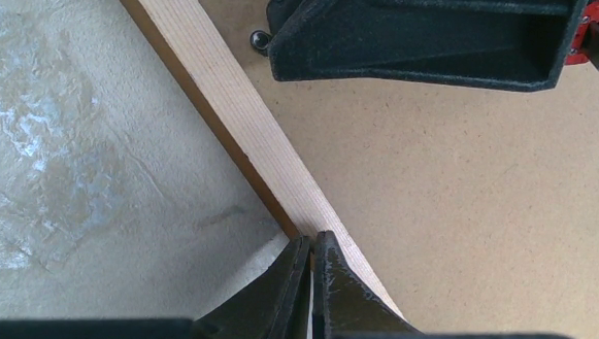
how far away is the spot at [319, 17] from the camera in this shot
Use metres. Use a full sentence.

From where the picture was taken, the spot at [319, 17] is about 0.116 m away.

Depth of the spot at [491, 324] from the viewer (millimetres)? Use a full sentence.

The depth of the spot at [491, 324] is 206 mm.

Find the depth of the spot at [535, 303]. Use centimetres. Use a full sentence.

The range from the camera to the spot at [535, 303] is 21.9 cm.

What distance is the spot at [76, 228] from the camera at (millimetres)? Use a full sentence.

From the viewpoint of this photo, the spot at [76, 228] is 140 mm away.

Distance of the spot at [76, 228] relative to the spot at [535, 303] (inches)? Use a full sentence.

The real-world distance between the spot at [535, 303] and the spot at [76, 228] is approximately 8.3 in.

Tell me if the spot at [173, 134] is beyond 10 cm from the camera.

yes

